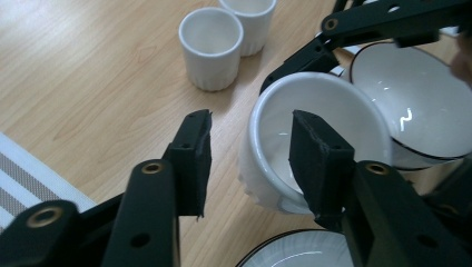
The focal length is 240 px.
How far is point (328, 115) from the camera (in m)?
0.130
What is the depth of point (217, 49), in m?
0.279
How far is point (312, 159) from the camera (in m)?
0.084
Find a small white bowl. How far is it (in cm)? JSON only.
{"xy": [422, 98], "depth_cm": 23.6}
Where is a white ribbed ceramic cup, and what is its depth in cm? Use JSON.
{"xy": [210, 29], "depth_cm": 26.0}
